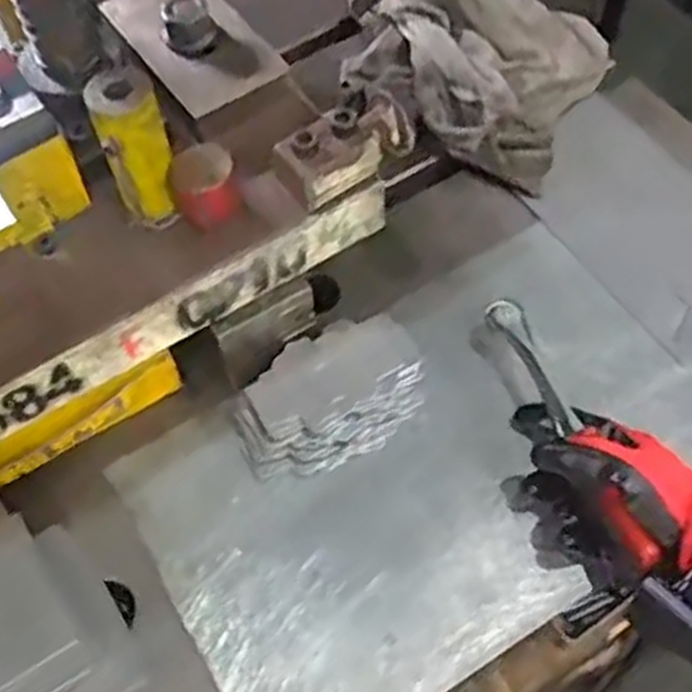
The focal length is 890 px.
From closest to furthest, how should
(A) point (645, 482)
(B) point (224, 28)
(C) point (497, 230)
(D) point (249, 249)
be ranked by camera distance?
1. (A) point (645, 482)
2. (D) point (249, 249)
3. (B) point (224, 28)
4. (C) point (497, 230)

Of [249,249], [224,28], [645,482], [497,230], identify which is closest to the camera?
[645,482]

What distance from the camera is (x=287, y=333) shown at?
64.2 cm

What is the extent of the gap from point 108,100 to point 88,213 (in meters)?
0.098

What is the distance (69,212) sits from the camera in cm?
59.2

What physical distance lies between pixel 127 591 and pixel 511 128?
48.7 centimetres

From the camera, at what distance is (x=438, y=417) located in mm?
652

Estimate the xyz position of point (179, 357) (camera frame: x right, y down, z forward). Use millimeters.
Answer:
(-127, 9, 670)

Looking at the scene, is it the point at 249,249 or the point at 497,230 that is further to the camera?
the point at 497,230

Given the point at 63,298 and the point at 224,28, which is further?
the point at 224,28

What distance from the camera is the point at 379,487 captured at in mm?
633

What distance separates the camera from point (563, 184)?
2.523 feet

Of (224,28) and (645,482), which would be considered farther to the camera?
(224,28)

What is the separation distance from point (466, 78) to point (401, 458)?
34.0 centimetres

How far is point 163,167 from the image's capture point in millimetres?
568

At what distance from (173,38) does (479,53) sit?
27.2 cm

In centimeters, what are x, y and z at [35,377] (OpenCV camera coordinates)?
(-19.2, 1.9, 54.2)

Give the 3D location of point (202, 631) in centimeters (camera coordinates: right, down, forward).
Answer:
(-9.4, 18.7, 57.4)

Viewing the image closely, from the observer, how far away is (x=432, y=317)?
0.693 m

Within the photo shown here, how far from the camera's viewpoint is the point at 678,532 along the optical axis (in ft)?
1.675

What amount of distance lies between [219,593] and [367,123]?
0.330 m

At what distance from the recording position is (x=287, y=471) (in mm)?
629

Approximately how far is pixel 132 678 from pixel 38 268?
27.3 cm
